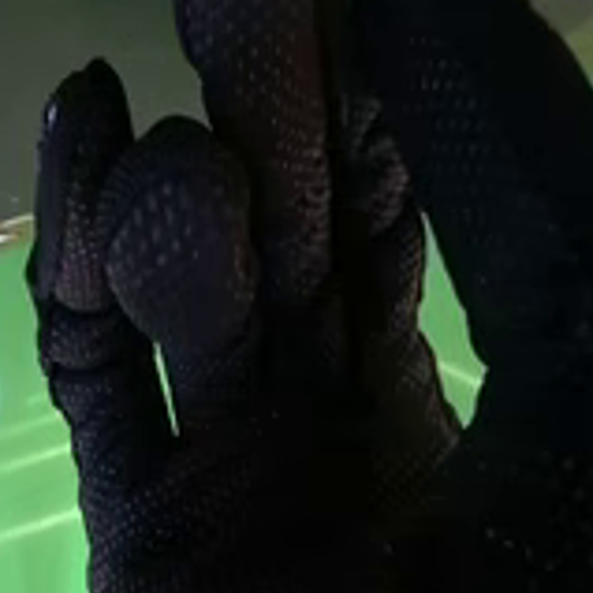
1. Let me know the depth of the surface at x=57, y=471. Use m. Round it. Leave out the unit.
0.82
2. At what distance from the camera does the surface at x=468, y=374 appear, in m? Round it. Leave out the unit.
0.93
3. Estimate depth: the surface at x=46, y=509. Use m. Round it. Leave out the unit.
0.82
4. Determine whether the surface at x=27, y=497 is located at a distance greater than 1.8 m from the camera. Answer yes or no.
no
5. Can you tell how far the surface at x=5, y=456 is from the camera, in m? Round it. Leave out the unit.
0.81
